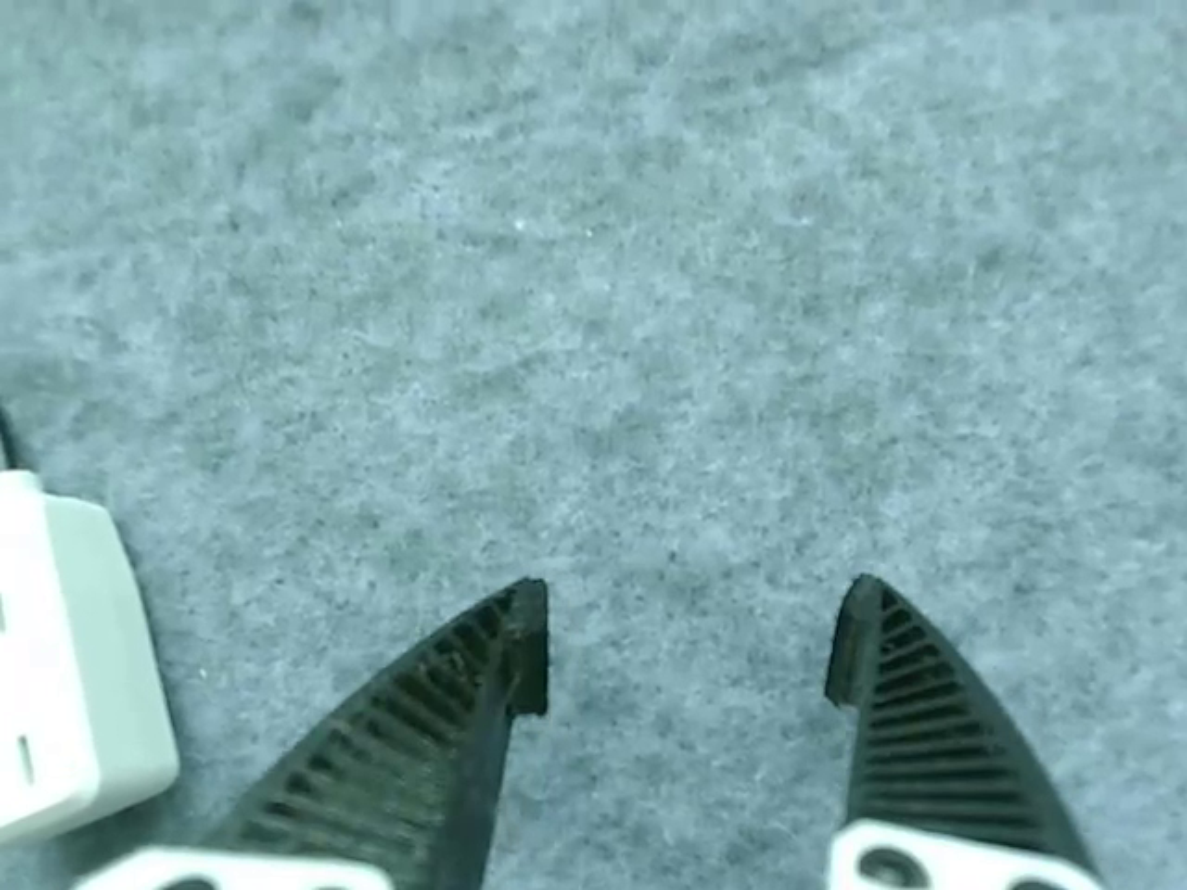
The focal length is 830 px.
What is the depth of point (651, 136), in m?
0.144
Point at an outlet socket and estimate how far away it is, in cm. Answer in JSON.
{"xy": [56, 651], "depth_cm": 12.0}
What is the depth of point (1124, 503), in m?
0.131
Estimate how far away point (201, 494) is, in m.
0.143
